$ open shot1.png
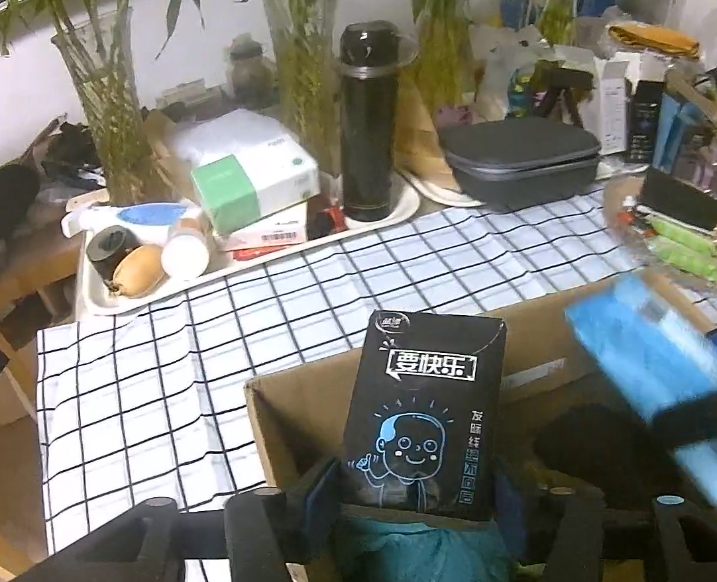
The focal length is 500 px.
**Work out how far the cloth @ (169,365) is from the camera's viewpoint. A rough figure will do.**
455 mm

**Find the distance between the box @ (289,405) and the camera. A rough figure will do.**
241 mm

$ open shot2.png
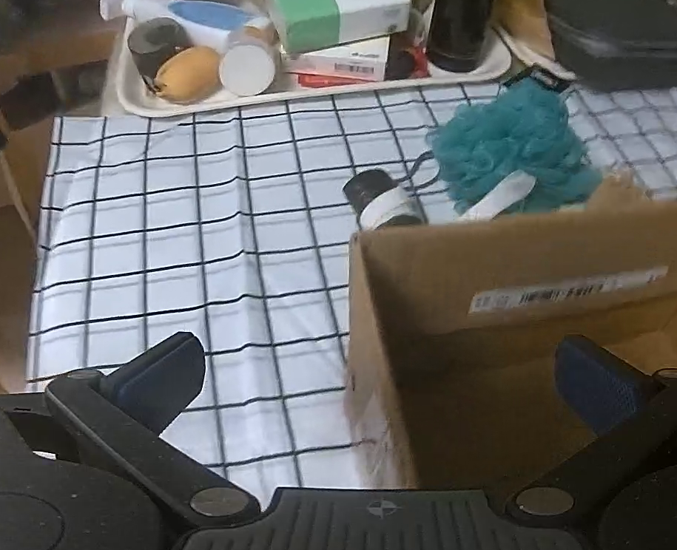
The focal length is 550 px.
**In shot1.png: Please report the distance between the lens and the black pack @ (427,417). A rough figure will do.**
146 mm

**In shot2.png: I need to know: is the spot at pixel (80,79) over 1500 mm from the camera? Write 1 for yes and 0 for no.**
0

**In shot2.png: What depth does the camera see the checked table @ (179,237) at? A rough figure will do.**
428 mm

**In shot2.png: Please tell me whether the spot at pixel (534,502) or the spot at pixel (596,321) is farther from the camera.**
The spot at pixel (596,321)

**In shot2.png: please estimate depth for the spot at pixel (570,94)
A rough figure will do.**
549 mm

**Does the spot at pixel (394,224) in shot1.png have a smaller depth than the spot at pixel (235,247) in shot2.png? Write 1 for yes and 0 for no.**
0

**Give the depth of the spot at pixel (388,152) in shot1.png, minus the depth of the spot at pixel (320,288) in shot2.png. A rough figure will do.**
161 mm

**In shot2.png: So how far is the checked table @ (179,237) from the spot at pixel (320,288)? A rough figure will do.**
123 mm

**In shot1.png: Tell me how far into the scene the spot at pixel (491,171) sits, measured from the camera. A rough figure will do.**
564 mm

